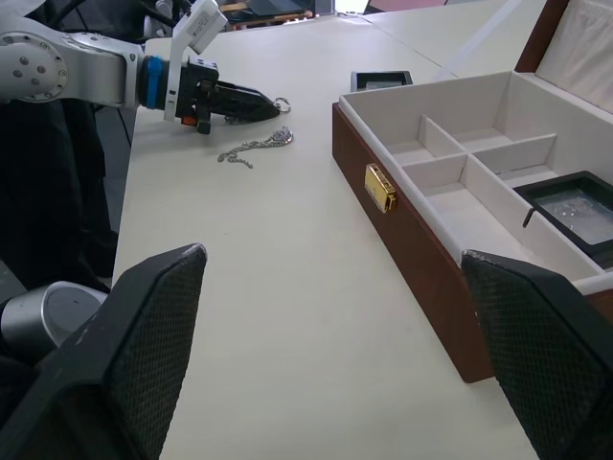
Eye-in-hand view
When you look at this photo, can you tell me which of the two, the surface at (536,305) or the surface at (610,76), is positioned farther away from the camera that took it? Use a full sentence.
Between the surface at (610,76) and the surface at (536,305), the one that lies farther from the camera is the surface at (610,76).
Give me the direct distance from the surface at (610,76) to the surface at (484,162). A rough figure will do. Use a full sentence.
The straight-line distance between the surface at (610,76) and the surface at (484,162) is 11 cm.
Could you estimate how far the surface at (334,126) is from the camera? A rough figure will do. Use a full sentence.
The range from the camera to the surface at (334,126) is 32 cm.
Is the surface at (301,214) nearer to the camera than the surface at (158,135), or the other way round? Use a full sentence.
Checking the surface at (158,135) against the surface at (301,214), the one with less depth is the surface at (301,214).
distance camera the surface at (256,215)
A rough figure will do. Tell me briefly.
The surface at (256,215) sits 28 cm from the camera.
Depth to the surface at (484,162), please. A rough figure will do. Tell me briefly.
The depth of the surface at (484,162) is 28 cm.
